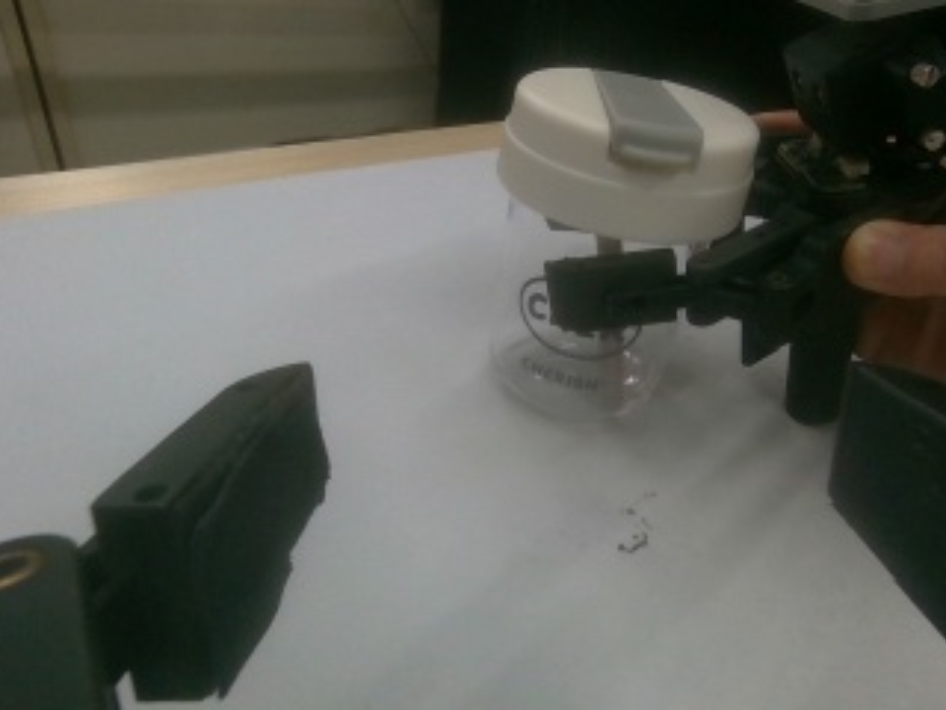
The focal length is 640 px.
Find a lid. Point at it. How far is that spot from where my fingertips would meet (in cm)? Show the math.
Where the fingertips would meet: pixel (569, 398), depth ≈ 11.4 cm
Lid: pixel (625, 158), depth ≈ 17.8 cm
Ahead = object depth - fingertip depth = 17.8 - 11.4 = 6.4 cm
Right of the fingertips ≈ 2.1 cm
Down from the fingertips ≈ -6.2 cm
Straight-line distance = √(ahead² + right² + down²) = √(6.4² + 2.1² + (-6.2)²) = 9.2 cm
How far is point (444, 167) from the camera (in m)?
0.44
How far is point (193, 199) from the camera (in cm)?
35.0
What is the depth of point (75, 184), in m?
0.39
